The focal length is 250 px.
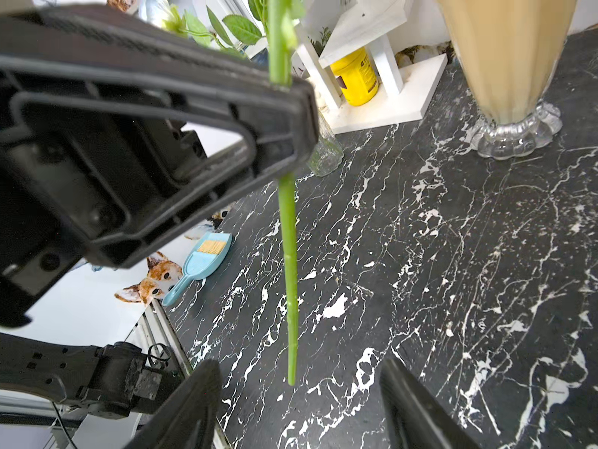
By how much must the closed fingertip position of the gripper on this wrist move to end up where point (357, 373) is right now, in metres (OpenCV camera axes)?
(0.063, 0.110, 0.195)

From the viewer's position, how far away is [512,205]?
287 mm

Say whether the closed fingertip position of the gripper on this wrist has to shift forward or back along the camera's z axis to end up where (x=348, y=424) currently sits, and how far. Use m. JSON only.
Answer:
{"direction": "forward", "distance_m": 0.173}

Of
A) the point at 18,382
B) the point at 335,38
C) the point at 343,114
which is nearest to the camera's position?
the point at 18,382

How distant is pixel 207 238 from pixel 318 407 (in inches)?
19.42

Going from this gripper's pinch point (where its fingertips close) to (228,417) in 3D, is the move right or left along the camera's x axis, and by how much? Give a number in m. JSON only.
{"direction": "left", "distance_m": 0.107}

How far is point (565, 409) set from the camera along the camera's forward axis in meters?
0.188

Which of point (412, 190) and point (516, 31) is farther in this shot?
point (412, 190)

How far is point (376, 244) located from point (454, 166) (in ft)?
0.503

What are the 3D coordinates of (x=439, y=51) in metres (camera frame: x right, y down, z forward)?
(0.291, -0.332, 0.519)

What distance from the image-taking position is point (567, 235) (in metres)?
0.243

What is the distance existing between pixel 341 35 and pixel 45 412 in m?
1.179

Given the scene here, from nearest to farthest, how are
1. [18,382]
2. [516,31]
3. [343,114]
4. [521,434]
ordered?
[521,434] → [516,31] → [18,382] → [343,114]

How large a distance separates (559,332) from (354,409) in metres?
0.201

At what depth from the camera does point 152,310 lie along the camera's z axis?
66.5 cm

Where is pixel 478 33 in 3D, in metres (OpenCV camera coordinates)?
(0.168, -0.166, 0.234)

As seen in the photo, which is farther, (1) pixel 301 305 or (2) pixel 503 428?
(1) pixel 301 305

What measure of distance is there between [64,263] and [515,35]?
0.359 m

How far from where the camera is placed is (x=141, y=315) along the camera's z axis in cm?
68.2

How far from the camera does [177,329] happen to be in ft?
1.830

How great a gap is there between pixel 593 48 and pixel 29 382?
83.4 centimetres

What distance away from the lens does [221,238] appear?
2.074 feet

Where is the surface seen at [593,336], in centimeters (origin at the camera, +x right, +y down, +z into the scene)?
(23.8, 8.4, 19.9)

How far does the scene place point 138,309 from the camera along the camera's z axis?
2.219ft

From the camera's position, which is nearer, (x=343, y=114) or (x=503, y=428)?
(x=503, y=428)

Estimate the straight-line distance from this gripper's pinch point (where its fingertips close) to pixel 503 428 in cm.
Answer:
21.9

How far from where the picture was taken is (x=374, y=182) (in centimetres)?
43.9
